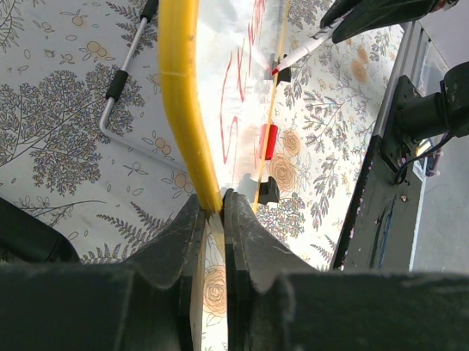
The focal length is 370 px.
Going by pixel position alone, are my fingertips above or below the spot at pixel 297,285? above
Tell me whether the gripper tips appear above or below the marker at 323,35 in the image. below
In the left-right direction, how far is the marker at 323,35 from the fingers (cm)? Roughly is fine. right 8 centimeters
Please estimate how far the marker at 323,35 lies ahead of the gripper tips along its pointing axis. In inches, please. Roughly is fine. 7 inches
